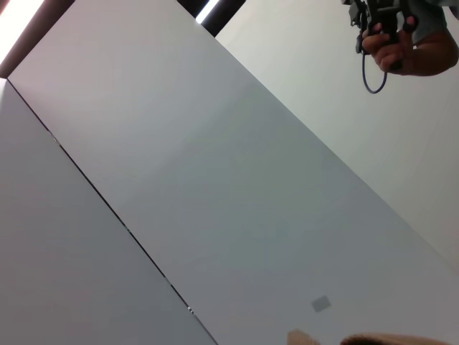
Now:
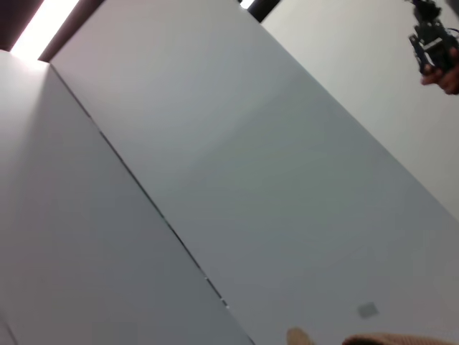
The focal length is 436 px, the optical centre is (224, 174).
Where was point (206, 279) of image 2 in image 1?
[170, 285]
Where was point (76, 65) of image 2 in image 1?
[33, 80]
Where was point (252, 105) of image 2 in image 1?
[207, 115]
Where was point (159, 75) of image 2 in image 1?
[116, 88]
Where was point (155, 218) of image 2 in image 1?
[117, 228]
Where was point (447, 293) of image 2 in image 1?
[392, 284]
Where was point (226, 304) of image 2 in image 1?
[189, 307]
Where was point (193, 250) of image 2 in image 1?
[156, 257]
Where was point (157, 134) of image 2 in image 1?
[116, 145]
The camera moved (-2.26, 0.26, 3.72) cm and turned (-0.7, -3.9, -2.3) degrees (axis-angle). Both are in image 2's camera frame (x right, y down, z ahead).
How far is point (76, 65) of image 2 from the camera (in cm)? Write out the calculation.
Same point in image 1: (33, 80)
Lens distortion: small
Corrected for the turn = (33, 80) rotated by (0.7, 3.9, 2.3) degrees = (71, 70)
Parallax in x = 71 − 76 = -5 px, too small to triangulate
Depth by eye ≈ 95.2 cm
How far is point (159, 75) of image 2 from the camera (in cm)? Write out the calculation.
Same point in image 1: (116, 88)
Lens distortion: small
Corrected for the turn = (116, 88) rotated by (0.7, 3.9, 2.3) degrees = (150, 80)
Parallax in x = 150 − 159 = -9 px, too small to triangulate
Depth by eye ≈ 90.4 cm
